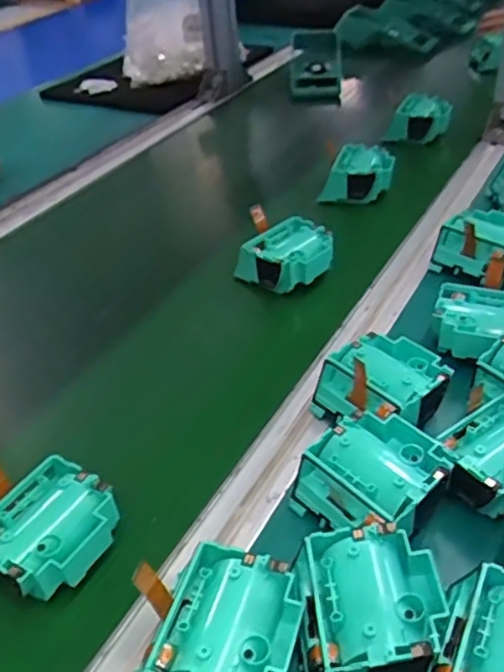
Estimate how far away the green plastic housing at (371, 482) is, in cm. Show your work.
Opposite edges: (296, 475), (450, 474)
True size ≈ 9.6 cm
Size in the image = √((450 - 296)² + (475 - 474)²) = 154 px
Focal length ≈ 640 px
Distance = focal length × true size / size in the image = 640 × 9.6 / 154 = 39.9 cm
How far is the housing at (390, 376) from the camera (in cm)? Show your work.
Opposite edges: (317, 381), (449, 381)
True size ≈ 9.5 cm
Size in the image = 449 - 317 = 132 px
Distance = focal length × true size / size in the image = 640 × 9.5 / 132 = 46.1 cm
